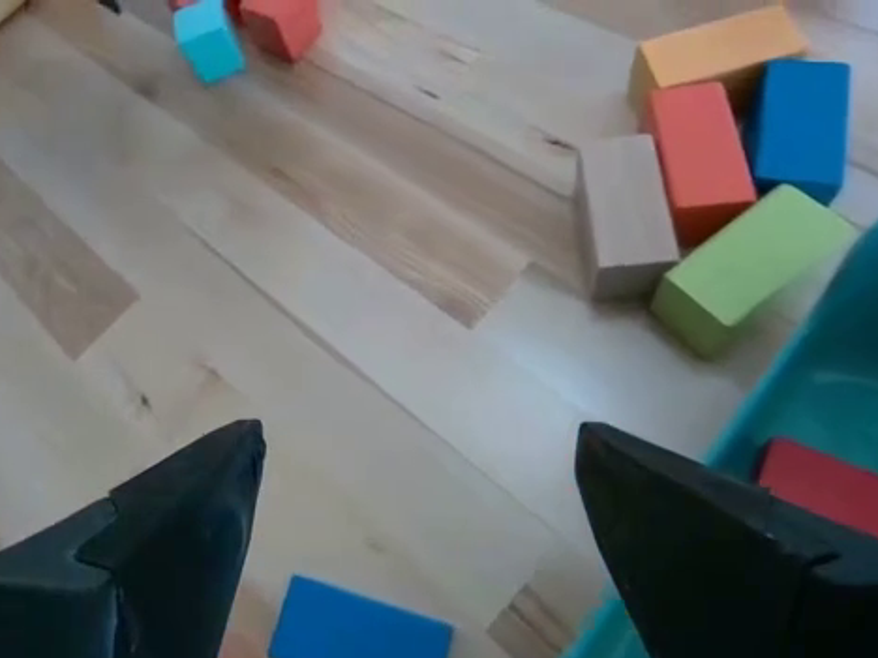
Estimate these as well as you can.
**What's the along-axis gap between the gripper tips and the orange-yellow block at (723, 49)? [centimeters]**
about 18.9 centimeters

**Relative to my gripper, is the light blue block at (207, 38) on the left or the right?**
left

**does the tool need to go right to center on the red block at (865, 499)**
yes

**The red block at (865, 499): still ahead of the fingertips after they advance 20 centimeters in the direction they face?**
no

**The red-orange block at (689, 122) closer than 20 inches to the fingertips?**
yes

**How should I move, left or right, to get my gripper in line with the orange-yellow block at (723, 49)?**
right

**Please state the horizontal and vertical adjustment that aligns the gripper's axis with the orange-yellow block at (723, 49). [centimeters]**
right 14.3 centimeters, up 8.2 centimeters

